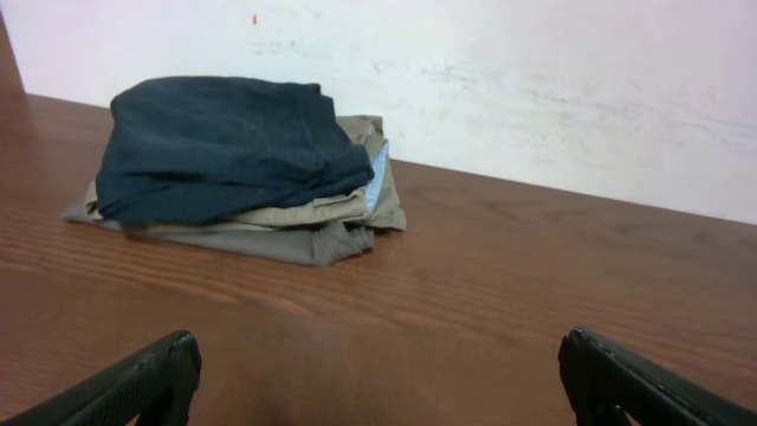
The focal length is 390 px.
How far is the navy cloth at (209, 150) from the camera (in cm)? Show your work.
Real size ≈ 24.1 cm
Endpoints: (107, 150), (364, 150)
Size in pixels = 364 - 107 = 257 px
Depth = focal length · real size / size in pixels = 390 · 24.1 / 257 = 36.6 cm
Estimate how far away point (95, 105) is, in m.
0.592
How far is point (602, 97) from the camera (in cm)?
55.3
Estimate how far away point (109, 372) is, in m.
0.069
